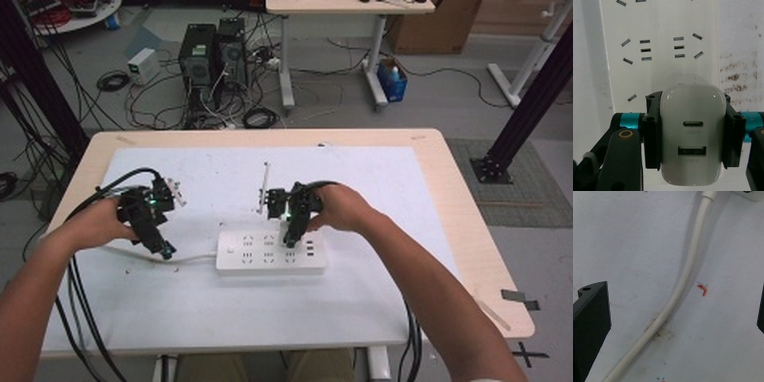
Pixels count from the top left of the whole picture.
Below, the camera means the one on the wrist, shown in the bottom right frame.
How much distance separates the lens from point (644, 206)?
172 mm

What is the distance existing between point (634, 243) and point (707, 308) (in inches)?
3.30

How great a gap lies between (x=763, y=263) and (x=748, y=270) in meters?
0.014

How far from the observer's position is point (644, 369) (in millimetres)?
193

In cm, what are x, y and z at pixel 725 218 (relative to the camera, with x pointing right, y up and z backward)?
(4.7, 5.6, -17.5)

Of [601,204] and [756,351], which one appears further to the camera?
[756,351]

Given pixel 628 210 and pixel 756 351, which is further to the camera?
pixel 756 351

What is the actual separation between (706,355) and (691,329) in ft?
0.095

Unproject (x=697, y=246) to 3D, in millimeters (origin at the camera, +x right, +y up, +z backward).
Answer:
(23, 32, -170)

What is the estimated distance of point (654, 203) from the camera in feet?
0.565

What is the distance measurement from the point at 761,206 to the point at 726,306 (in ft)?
0.285

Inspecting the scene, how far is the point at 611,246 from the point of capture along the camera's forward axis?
17.6cm

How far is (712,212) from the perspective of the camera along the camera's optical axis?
0.174m

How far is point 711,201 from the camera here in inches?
6.27

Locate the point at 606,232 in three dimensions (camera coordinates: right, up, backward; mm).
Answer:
(-52, 45, -175)

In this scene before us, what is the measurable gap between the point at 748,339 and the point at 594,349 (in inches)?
5.84

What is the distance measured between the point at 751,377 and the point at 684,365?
2.55 inches

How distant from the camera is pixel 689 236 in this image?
0.177 m

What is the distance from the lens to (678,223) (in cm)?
17.5

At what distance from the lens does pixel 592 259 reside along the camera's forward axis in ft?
0.583
